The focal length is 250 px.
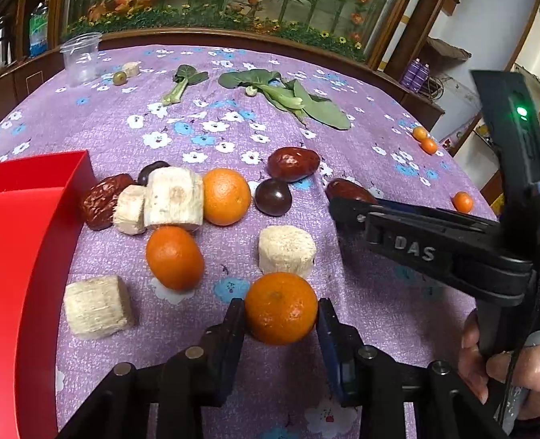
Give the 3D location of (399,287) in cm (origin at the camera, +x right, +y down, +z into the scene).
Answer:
(9.8, 5.0, 16.3)

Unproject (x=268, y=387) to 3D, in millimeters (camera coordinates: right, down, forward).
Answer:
(-1, 82, 101)

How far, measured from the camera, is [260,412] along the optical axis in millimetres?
92

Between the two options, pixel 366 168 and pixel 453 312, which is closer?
pixel 453 312

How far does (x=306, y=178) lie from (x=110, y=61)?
1.663 feet

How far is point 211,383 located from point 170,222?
77 millimetres

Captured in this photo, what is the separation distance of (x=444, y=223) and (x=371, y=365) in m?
0.071

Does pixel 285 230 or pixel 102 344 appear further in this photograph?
pixel 285 230

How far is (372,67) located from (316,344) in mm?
1563

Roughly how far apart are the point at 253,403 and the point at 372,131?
1.290ft

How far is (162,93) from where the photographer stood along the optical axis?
0.277m

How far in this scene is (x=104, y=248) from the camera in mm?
128

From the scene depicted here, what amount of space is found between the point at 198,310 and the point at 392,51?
181.0cm

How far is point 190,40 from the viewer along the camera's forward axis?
0.907 m

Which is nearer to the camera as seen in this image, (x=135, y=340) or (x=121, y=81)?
(x=135, y=340)

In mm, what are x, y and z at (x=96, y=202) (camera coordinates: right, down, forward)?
(-108, -13, 125)

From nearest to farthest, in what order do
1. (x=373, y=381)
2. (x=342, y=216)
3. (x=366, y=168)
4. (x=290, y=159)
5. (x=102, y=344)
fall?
(x=373, y=381)
(x=102, y=344)
(x=342, y=216)
(x=290, y=159)
(x=366, y=168)

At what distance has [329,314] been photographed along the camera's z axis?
0.329 feet

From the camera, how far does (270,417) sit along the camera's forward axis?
0.091m

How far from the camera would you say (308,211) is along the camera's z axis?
191 mm

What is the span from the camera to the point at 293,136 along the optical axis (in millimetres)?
258

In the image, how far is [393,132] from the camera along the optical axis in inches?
15.62

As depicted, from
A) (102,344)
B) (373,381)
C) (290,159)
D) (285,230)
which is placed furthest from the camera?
(290,159)
